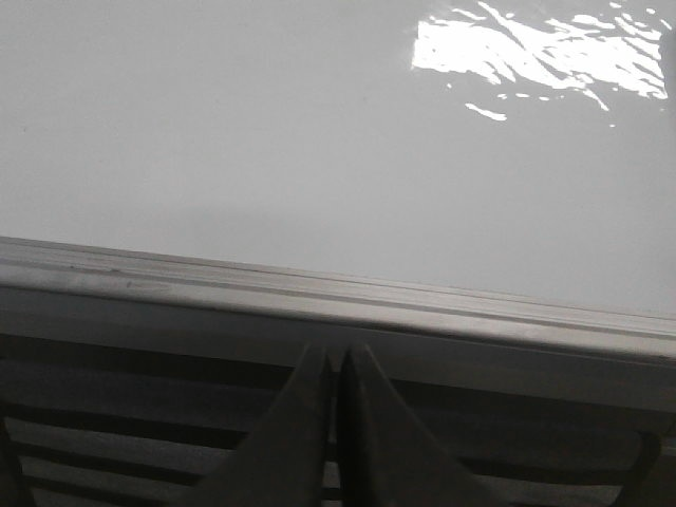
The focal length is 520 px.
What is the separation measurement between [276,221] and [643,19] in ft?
0.583

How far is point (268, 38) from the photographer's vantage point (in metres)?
0.222

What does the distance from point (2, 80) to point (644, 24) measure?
0.894ft

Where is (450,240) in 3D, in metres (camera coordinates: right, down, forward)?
(0.046, 0.003, 0.213)

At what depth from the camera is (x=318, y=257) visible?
21.3 centimetres

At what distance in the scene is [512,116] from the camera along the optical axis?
0.219 m

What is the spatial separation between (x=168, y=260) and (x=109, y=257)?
0.072ft

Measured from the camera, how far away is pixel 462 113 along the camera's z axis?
8.61 inches

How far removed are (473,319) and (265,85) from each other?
5.08 inches

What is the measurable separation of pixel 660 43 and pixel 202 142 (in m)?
0.198

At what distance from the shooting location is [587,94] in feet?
0.720

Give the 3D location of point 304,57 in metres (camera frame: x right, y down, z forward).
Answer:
(-0.014, -0.074, 0.221)

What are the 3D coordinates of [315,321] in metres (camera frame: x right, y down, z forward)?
(-0.009, 0.034, 0.199)

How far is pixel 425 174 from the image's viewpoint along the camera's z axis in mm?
216

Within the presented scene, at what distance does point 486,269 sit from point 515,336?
0.094ft

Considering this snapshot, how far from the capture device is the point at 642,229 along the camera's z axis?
0.213 metres

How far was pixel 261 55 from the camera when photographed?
22.2cm

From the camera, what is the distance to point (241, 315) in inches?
7.82
